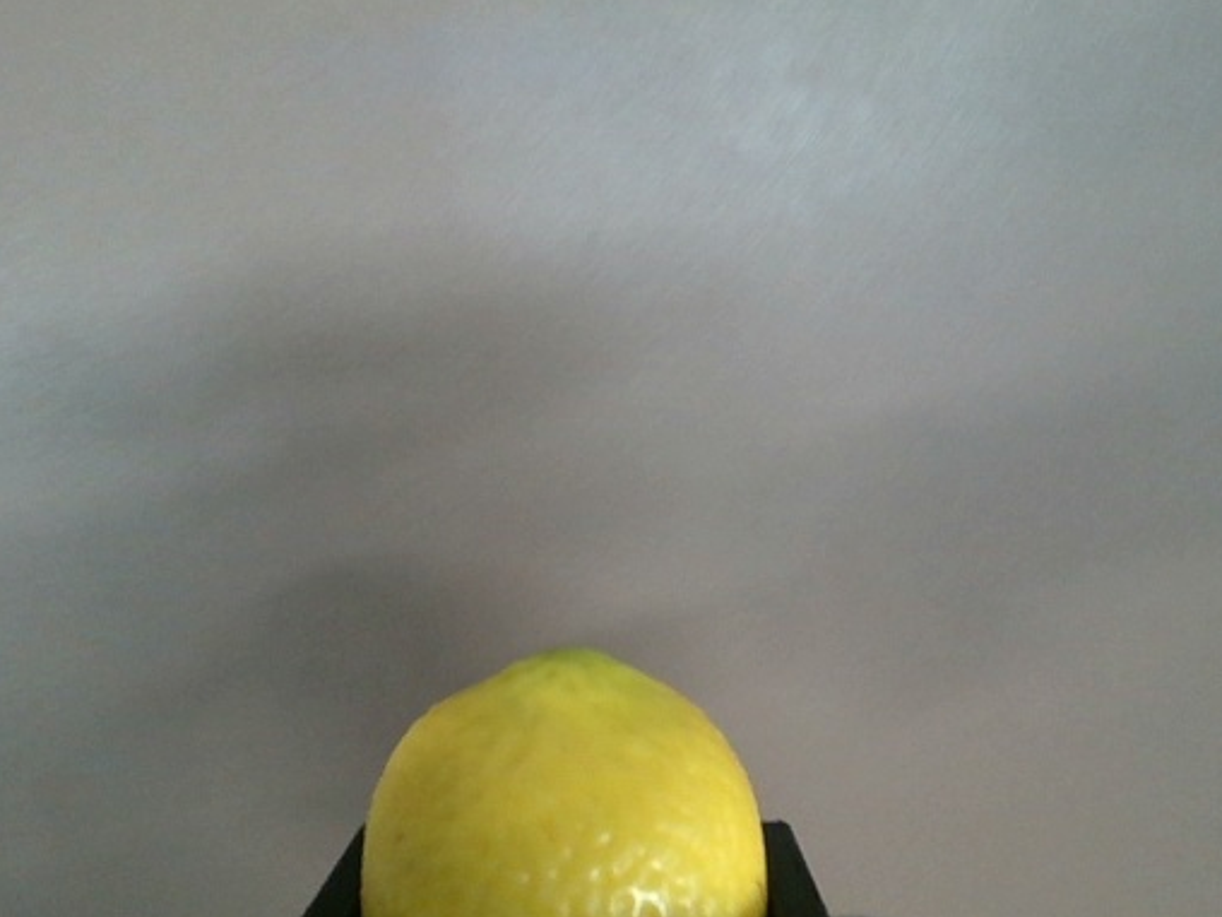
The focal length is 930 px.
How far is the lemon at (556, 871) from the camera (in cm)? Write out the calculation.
Actual span ≈ 5.6 cm
Edge pixels: (364, 871), (763, 871)
Span in pixels = 763 - 364 = 399 px
Depth = focal length * actual span / span in pixels = 930 * 5.6 / 399 = 13.1 cm
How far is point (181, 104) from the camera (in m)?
0.215
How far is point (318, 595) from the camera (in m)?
0.253
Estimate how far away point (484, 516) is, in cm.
25.0
